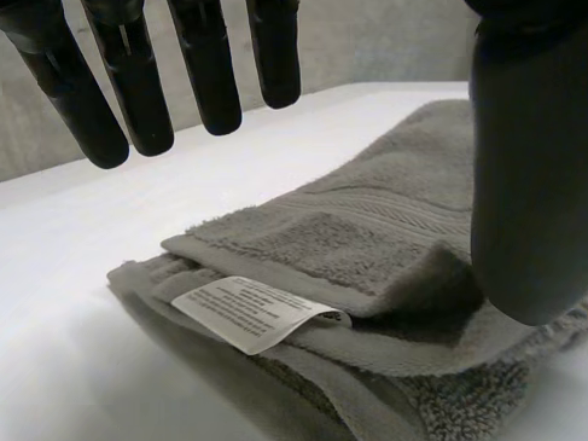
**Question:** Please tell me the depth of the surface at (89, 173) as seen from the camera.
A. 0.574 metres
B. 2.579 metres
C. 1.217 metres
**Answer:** A

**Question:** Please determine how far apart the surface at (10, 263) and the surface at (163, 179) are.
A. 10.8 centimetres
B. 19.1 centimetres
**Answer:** B

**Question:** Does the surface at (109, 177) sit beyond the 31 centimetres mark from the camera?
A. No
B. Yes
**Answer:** B

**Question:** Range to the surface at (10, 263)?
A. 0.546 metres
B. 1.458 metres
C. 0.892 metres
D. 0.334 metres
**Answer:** D

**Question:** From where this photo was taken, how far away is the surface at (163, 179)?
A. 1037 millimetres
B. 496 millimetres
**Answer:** B

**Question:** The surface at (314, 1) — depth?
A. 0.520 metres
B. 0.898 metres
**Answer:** B

